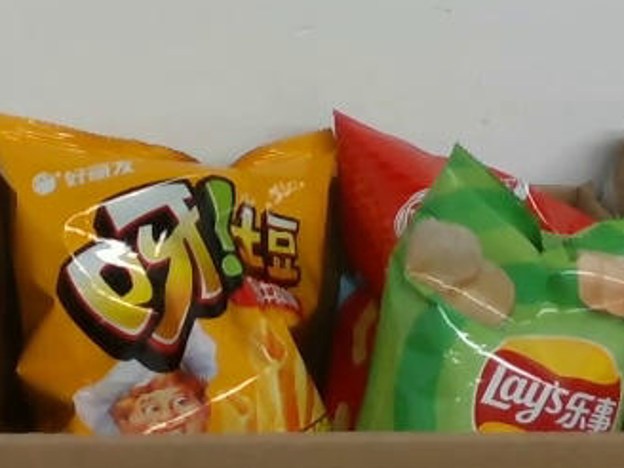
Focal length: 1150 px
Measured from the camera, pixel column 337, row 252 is 58.8 cm away.
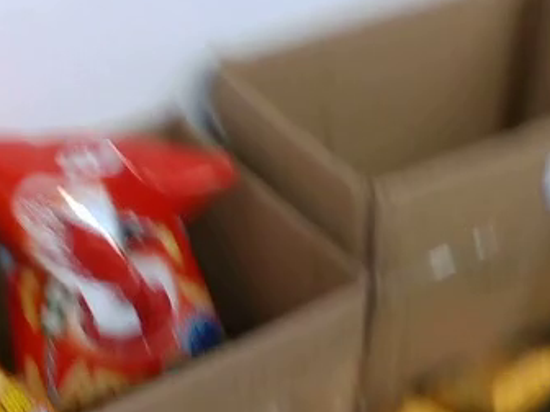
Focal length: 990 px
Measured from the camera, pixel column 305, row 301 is 55.5 cm away.
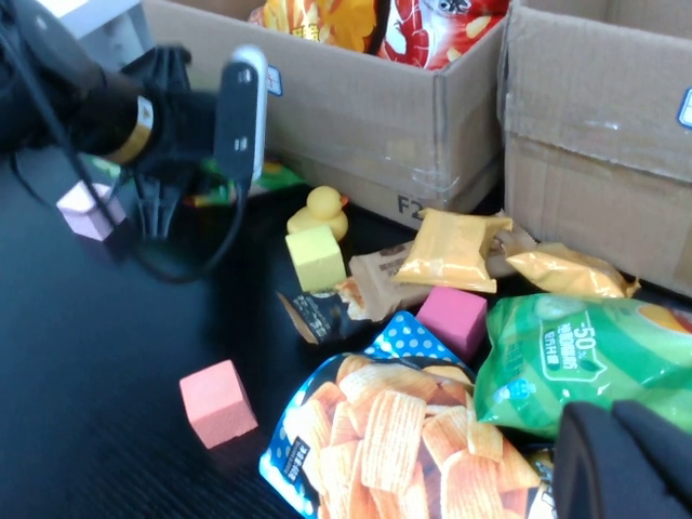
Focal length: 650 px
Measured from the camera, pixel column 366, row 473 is 36.8 cm away.
